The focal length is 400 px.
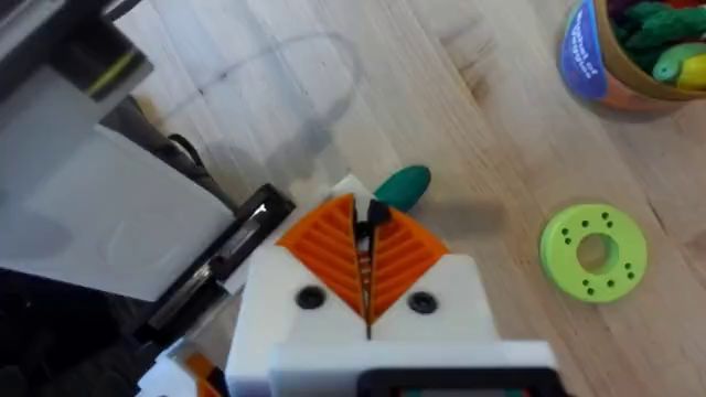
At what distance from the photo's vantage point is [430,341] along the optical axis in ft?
0.395

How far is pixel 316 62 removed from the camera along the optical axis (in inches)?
15.51

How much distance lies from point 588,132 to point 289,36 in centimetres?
30.1

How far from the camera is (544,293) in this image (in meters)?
0.379

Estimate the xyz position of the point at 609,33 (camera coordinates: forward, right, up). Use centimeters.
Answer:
(28.5, 17.8, 11.3)

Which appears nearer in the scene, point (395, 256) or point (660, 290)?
point (395, 256)

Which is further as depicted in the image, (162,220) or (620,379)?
(620,379)

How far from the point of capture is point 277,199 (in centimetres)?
20.1

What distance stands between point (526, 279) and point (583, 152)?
0.131m

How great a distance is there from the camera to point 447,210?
0.385 m

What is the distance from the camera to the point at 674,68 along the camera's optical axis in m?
0.275

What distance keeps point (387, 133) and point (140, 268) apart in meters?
0.264

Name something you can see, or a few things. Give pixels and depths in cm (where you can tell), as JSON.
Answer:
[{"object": "blue band", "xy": [581, 57]}, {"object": "small dark green toy vegetable", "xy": [399, 188], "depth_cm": 35.9}]

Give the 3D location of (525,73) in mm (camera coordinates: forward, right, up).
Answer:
(385, 160, 114)

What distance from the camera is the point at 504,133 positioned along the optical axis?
0.384 meters

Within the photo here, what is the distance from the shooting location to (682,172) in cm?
37.6

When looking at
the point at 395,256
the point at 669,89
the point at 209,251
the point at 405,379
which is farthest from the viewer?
the point at 669,89

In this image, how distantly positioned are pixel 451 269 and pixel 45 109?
0.141 meters
